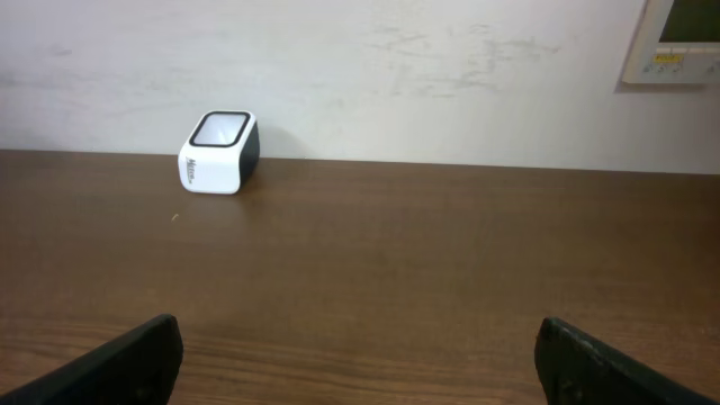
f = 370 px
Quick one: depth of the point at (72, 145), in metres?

0.69 metres from the camera.

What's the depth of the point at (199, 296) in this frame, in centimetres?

35 centimetres, roughly.

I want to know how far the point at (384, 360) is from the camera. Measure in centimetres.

Depth: 29 centimetres.

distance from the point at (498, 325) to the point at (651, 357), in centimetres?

It's about 12 centimetres.

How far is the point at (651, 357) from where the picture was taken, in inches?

Somewhere near 11 inches.

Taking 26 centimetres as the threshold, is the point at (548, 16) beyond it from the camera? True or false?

true

